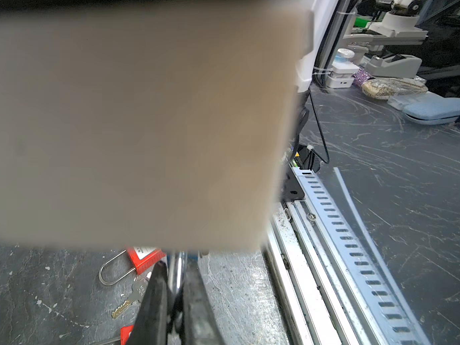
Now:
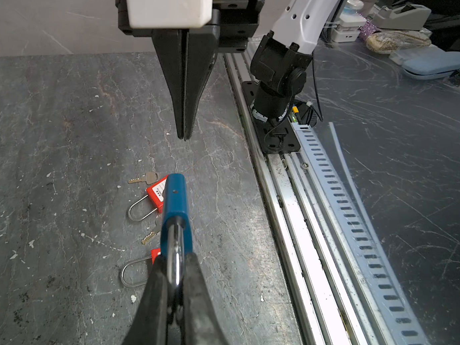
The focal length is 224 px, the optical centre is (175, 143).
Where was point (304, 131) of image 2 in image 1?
[307, 177]
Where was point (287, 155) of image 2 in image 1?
[291, 204]
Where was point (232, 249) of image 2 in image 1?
[228, 327]
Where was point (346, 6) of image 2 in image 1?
[337, 54]
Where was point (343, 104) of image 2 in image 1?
[346, 148]
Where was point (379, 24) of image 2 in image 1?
[372, 72]
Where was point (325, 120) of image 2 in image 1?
[330, 165]
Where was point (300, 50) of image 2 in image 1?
[300, 90]
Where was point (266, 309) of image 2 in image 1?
out of view
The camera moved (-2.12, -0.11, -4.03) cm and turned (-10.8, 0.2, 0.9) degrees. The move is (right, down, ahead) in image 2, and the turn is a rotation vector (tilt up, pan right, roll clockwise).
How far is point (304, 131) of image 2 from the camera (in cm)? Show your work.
In image 1: (307, 177)
Lens distortion: small
Without the rotation = (307, 177) rotated by (10.8, -0.2, -0.9) degrees = (305, 132)
Disparity in x = 305 − 304 = 1 px, too small to triangulate
Depth ≈ 44.4 cm
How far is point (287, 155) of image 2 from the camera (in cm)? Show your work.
In image 1: (291, 204)
Lens distortion: small
Without the rotation = (291, 204) rotated by (10.8, -0.2, -0.9) degrees = (287, 159)
Disparity in y = 159 − 155 = 4 px, too small to triangulate
Depth ≈ 41.2 cm
